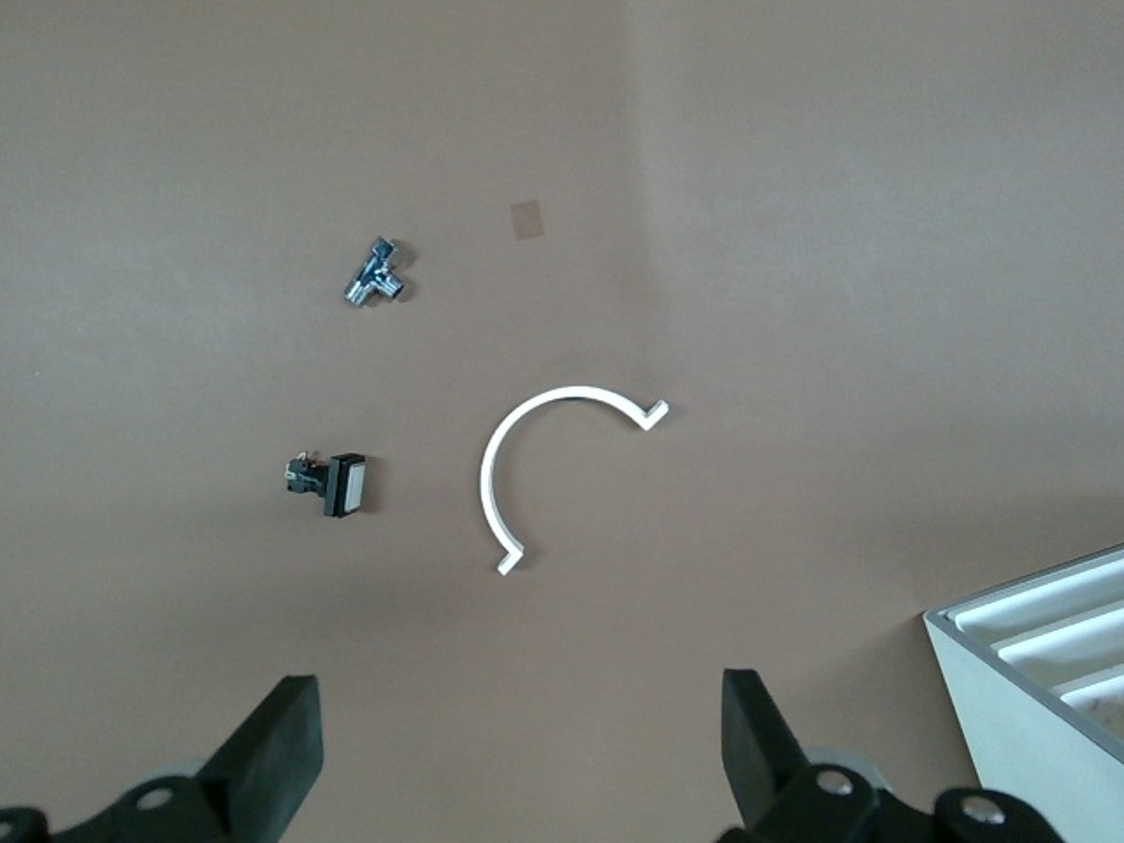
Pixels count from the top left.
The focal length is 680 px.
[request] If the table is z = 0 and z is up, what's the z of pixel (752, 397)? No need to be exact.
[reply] approx. 0.00 metres
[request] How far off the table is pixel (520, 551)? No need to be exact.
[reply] approx. 0.02 metres
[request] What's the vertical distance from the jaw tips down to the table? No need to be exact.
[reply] approx. 0.42 metres
